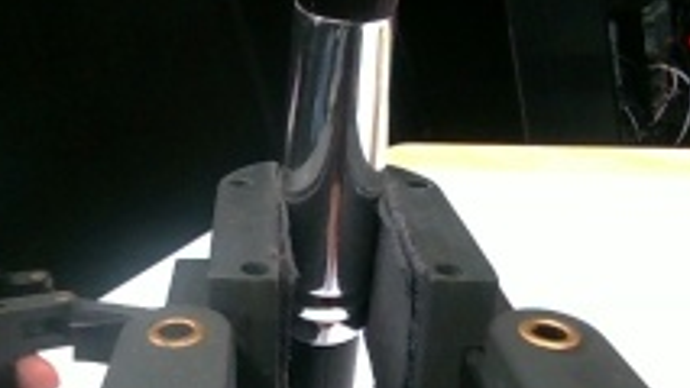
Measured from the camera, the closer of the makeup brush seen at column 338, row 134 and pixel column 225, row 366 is pixel column 225, row 366.
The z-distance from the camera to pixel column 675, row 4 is 190 centimetres.
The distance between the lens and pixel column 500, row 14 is 145 centimetres.
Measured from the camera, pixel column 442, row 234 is 9 centimetres away.
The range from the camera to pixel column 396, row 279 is 9 centimetres.
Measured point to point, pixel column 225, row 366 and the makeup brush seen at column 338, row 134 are 4 centimetres apart.
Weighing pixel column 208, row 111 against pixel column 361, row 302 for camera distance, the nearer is pixel column 361, row 302.
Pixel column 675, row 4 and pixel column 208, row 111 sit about 127 centimetres from each other.
